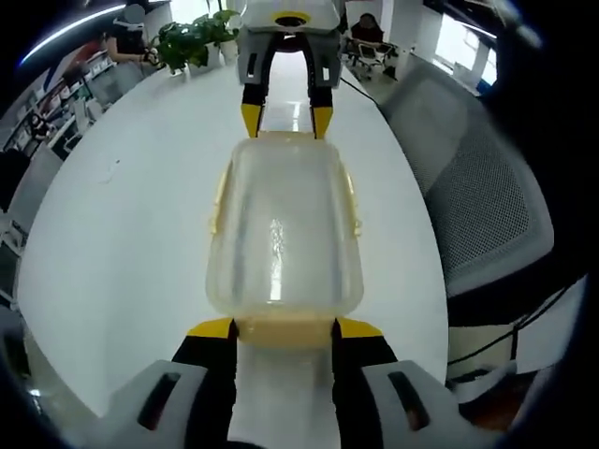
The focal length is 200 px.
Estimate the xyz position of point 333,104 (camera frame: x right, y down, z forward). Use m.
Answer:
(0.089, -0.271, 0.373)

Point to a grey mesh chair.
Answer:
[477,206]

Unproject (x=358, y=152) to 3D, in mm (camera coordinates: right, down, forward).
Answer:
(105, -118, 290)

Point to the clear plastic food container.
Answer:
(284, 234)

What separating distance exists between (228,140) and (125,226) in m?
0.221

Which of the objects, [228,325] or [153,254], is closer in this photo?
[228,325]

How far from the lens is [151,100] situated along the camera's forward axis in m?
0.467

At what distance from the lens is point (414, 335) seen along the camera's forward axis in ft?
0.534

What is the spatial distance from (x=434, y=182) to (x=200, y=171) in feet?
1.246

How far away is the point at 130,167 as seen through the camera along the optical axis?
0.285m

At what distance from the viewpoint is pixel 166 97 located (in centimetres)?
45.1

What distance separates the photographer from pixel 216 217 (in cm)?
16.0

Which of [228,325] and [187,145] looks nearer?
[228,325]

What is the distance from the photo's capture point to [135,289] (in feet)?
0.594

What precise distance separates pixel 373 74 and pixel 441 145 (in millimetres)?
3780

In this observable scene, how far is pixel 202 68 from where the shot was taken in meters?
0.556

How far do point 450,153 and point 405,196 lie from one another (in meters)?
0.132

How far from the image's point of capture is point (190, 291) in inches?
7.34

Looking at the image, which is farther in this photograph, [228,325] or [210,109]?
[210,109]
